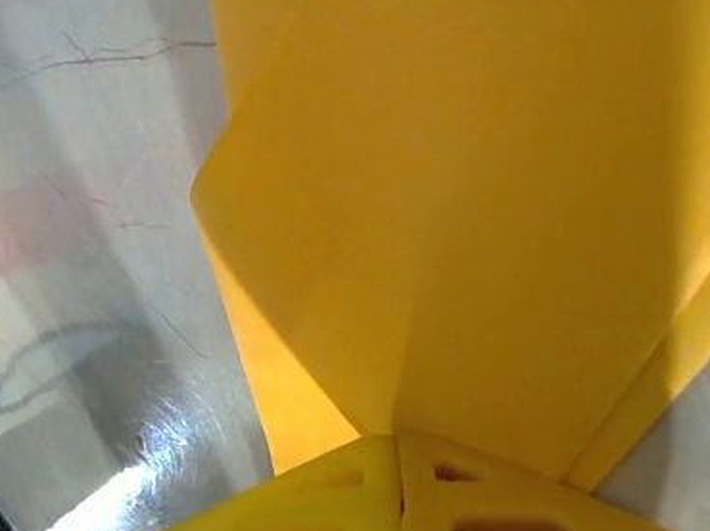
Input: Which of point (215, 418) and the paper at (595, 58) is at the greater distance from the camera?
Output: Point (215, 418)
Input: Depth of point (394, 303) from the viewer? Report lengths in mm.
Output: 85mm
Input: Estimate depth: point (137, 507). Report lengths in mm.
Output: 200mm
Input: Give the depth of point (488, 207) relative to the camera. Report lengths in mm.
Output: 69mm
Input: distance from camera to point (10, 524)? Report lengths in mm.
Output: 376mm
